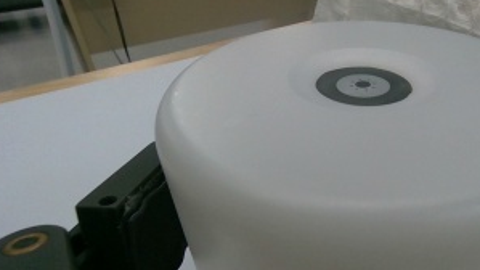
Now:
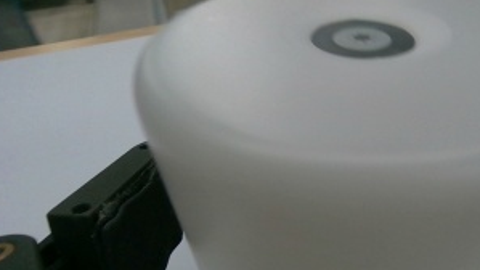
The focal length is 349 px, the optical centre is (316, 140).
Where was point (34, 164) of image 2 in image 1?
out of view
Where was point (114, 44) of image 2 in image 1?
[39, 97]
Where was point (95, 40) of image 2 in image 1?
[12, 95]
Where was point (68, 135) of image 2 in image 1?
[0, 206]
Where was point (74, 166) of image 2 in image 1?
hidden
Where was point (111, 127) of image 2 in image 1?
[55, 190]
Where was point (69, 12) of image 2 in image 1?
out of view
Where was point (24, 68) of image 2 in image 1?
out of view
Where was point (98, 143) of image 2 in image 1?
[42, 210]
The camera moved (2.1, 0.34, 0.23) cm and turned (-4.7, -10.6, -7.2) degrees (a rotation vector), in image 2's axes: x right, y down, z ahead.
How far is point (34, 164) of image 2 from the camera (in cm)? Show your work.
Same point in image 1: out of view, so can't triangulate
Depth by eye ≈ 21.9 cm
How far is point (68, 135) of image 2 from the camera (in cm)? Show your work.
Same point in image 1: (0, 206)
Lens distortion: small
Corrected for the turn = (0, 206) rotated by (4.7, 10.6, 7.2) degrees = (100, 139)
Shift in x = 100 - 68 = 32 px
Pixels from centre = 100 - 316 = -216 px
Depth = (focal length * move right - pixels from centre * move ahead) / shift = (349 * 2.1 - (-216) * 0.23) / 32 = (732.9 - (-49.68)) / 32 = 782.58 / 32 = 24.5 cm
